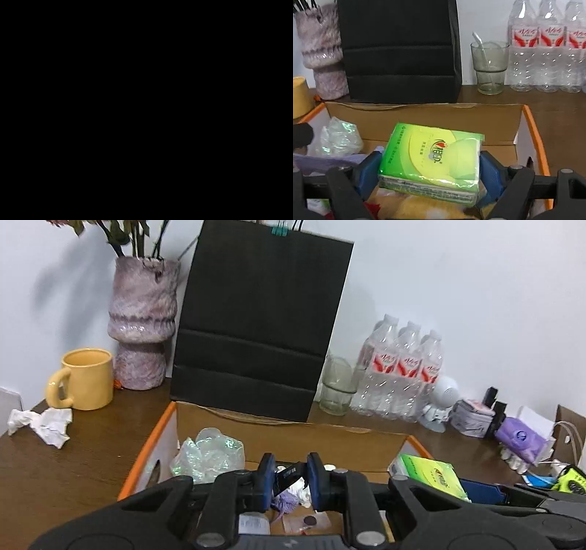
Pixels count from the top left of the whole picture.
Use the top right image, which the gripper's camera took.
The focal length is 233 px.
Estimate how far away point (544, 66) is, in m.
0.471
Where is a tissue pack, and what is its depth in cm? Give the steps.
Position in the image: (432, 161)
Endpoints: (383, 156), (480, 170)
Size in pixels = sqrt((480 - 383)^2 + (170 - 156)^2) = 98 px
Actual size: about 5.6 cm
Distance from the camera = focal length * actual size / size in pixels = 233 * 5.6 / 98 = 13.3 cm
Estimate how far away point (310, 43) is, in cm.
48.9
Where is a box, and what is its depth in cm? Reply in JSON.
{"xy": [533, 126], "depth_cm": 25.6}
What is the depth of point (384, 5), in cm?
43.3
